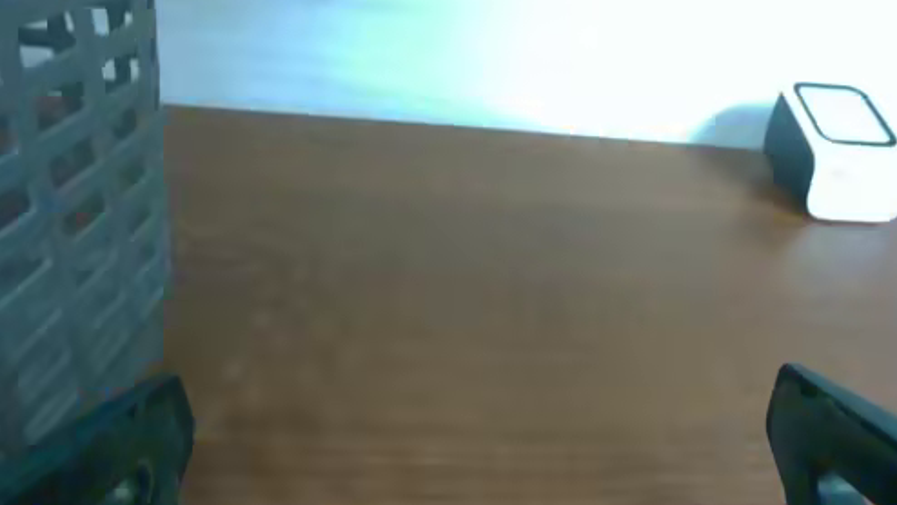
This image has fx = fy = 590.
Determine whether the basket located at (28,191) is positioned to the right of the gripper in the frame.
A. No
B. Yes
A. No

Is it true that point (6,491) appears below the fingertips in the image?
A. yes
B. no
A. yes

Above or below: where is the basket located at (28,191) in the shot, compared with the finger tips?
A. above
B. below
A. above

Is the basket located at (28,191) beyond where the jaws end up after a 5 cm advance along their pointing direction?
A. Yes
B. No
A. Yes

